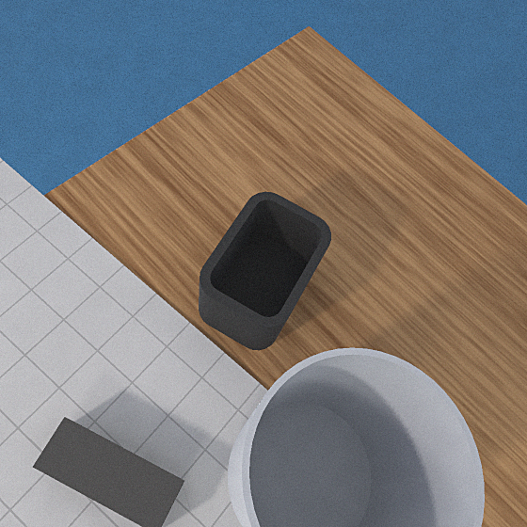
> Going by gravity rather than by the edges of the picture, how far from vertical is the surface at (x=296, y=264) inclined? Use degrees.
90°
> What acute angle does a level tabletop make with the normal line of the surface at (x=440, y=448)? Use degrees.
1°
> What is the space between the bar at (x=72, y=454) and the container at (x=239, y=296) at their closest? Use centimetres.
8.6 cm
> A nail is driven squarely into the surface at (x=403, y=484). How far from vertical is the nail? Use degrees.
89°
